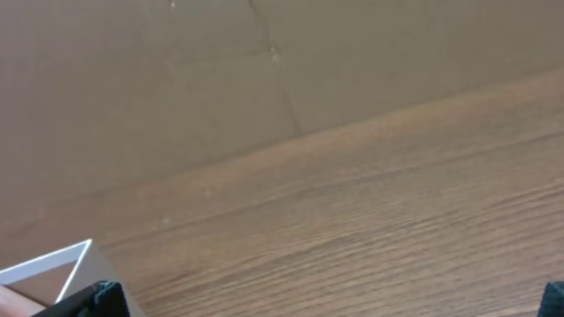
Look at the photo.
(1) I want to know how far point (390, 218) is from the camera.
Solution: Approx. 40.6 cm.
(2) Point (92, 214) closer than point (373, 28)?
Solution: No.
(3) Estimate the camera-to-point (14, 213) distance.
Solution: Approx. 76.6 cm.
